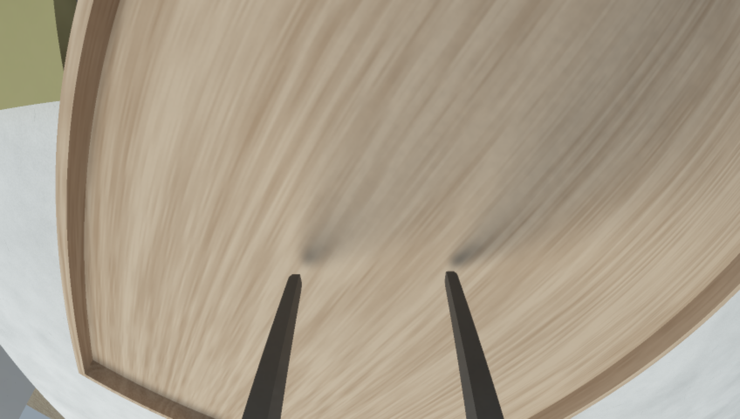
Q: In terms of depth, which comes first from the camera: point x=294, y=387 or the tray near x=393, y=194? Reply in plain English.
A: The tray near x=393, y=194.
Q: Give me the direct distance from point x=73, y=239 to the tray near x=393, y=194. Reply in plain English.
A: It's about 10.5 cm.
Q: which one closer to camera, point x=242, y=17 or point x=44, y=392? Reply in plain English.
A: Point x=242, y=17 is nearer the lens.
Q: How far away from the viewer does point x=168, y=81 sit? Reply in plain English.
A: The camera is 7.6 cm from point x=168, y=81.
Q: Estimate the camera's range to point x=366, y=402. Reply in plain English.
A: Around 15.0 cm.
Q: Point x=106, y=334 — depth? Reply in plain English.
A: Close to 13.9 cm.
Q: Measure point x=242, y=17 to point x=44, y=392, straight line. Reply in plain English.
A: Straight line: 38.4 cm.
